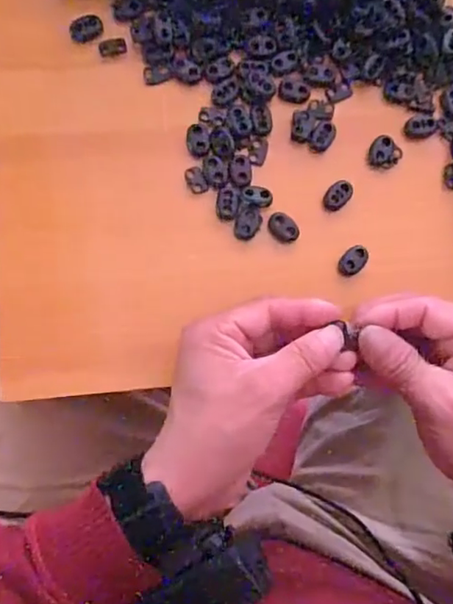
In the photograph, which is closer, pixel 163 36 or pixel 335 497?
pixel 163 36

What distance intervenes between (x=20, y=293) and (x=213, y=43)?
0.686 ft

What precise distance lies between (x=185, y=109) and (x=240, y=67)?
0.047 m

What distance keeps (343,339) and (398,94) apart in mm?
187

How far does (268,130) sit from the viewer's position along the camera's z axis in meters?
0.375

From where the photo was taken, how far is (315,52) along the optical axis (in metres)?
0.381

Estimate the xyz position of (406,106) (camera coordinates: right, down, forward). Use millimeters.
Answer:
(125, -136, 389)

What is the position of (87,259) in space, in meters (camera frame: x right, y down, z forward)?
(-0.092, -0.028, 0.363)

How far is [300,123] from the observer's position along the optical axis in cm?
37.6

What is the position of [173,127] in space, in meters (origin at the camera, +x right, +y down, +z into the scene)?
(-0.036, -0.117, 0.373)

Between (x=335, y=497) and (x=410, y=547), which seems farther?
(x=335, y=497)

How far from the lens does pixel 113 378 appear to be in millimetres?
366

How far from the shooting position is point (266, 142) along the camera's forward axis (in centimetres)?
37.4

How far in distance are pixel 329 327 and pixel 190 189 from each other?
134 mm

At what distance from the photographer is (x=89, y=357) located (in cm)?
36.3

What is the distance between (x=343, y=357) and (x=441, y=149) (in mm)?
176

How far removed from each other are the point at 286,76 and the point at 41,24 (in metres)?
0.166

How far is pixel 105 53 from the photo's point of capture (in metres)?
0.376

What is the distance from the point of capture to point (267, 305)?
1.013 ft

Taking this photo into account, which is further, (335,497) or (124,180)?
(335,497)

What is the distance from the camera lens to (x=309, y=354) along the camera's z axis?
0.968ft
